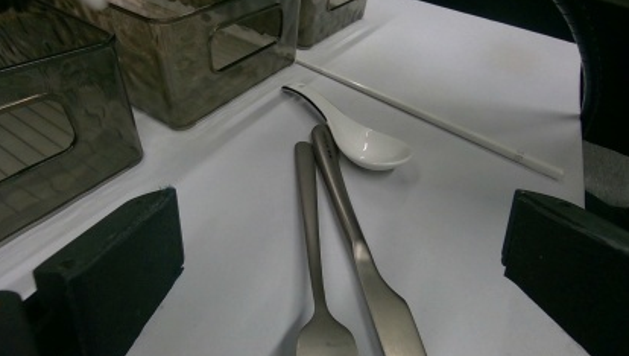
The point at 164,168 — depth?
Close to 20.8 centimetres.

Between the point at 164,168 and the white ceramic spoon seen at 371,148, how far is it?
~14.2 centimetres

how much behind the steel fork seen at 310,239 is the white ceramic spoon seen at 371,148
6.3 centimetres more distance.

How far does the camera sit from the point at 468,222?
20.8 centimetres from the camera.

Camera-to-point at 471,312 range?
16.7 centimetres.

